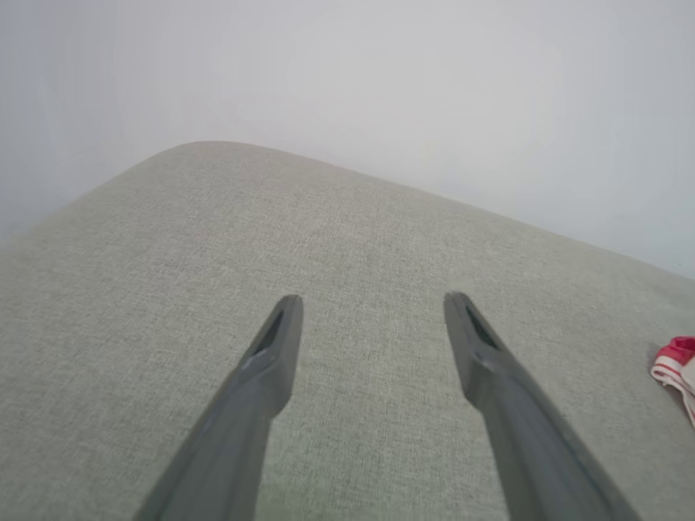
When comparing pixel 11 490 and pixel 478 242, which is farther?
pixel 478 242

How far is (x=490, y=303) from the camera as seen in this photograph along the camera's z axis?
26.1cm

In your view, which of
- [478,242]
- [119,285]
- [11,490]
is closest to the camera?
[11,490]

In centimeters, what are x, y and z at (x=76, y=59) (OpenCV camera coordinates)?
(-40.7, -30.1, 52.6)

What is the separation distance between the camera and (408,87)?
1.584 feet

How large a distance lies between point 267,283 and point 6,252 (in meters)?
0.165

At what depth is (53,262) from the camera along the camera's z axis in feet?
0.756

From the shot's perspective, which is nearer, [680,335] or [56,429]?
[56,429]

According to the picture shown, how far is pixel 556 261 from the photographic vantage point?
1.047 ft

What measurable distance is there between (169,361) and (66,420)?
4.7cm

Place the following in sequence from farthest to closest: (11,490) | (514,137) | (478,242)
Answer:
(514,137), (478,242), (11,490)

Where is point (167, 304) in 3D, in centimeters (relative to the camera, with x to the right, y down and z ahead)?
(-10.8, 2.6, 21.8)

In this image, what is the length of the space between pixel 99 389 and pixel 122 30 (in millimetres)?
543

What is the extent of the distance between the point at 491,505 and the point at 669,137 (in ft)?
1.901

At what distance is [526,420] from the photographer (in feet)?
0.213

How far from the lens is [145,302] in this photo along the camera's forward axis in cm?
21.7

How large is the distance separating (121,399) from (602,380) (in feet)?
0.915

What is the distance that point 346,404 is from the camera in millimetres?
187

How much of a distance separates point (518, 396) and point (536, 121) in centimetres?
52.8

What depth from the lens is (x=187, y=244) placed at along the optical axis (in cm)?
26.3

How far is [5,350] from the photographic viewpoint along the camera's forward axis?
17.9cm

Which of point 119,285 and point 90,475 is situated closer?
point 90,475

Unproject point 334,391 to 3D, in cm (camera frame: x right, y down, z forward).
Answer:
(-0.7, 7.0, 19.1)
